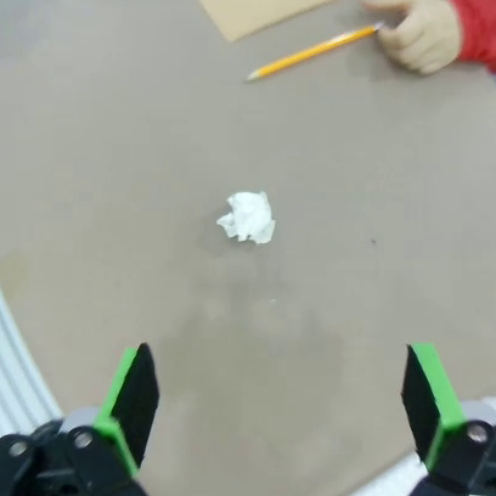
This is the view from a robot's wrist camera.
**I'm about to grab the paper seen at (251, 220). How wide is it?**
4.7 cm

